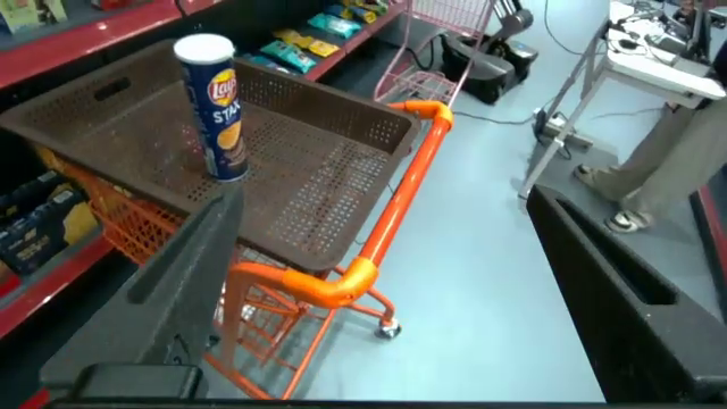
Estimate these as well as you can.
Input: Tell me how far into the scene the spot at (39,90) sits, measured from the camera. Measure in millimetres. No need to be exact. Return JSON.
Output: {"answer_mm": 614}
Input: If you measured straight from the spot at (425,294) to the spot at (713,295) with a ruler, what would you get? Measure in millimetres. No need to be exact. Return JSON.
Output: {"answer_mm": 1457}
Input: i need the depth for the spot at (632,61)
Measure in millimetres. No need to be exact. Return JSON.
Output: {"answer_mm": 1287}
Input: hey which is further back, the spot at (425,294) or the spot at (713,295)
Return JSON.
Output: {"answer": "spot at (713,295)"}
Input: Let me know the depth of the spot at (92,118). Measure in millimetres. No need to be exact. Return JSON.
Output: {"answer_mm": 629}
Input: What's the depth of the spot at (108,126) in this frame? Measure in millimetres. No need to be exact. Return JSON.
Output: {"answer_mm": 640}
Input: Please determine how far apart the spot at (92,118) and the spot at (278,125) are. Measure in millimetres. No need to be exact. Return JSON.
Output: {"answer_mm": 307}
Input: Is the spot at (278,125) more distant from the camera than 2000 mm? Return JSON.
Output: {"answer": false}
